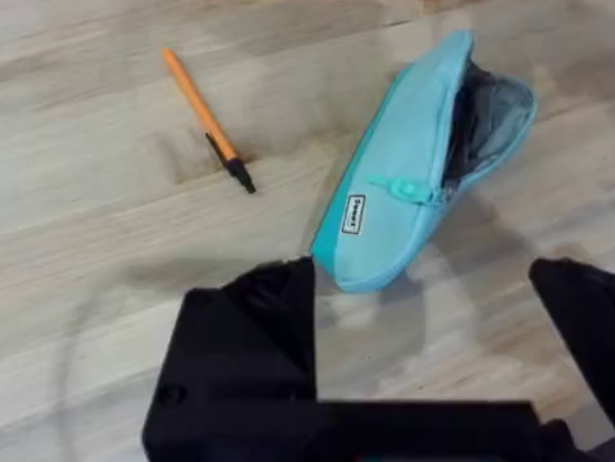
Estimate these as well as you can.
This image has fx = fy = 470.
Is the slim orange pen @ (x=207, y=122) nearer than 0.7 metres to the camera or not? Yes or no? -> Yes.
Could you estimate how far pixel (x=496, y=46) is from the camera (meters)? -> 0.480 metres.
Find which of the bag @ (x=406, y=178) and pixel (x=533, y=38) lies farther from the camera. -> Pixel (x=533, y=38).
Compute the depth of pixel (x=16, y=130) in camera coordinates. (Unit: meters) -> 0.387 metres.
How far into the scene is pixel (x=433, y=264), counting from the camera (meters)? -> 0.439 metres.
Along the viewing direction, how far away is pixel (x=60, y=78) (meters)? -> 0.399 metres.
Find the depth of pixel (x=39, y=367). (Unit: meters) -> 0.369 metres.
